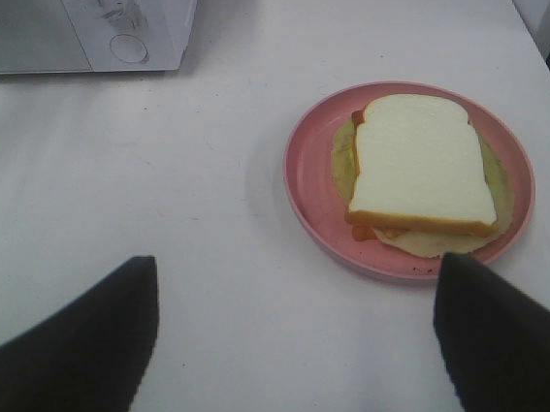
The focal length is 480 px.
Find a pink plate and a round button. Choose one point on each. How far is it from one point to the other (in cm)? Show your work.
Pink plate: pixel (314, 201), depth ≈ 41.6 cm
Round button: pixel (127, 48), depth ≈ 49.7 cm
Gap across the image ≈ 24.0 cm
Depth gap = 49.7 - 41.6 = 8.1 cm
Total distance = sqrt(gap across the image^2 + depth gap^2) = sqrt(24.0^2 + 8.1^2) = 25.3 cm
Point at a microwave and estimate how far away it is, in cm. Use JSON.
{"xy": [69, 10], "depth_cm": 46.2}
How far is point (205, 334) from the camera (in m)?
0.35
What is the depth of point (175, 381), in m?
0.33
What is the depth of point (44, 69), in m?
0.52
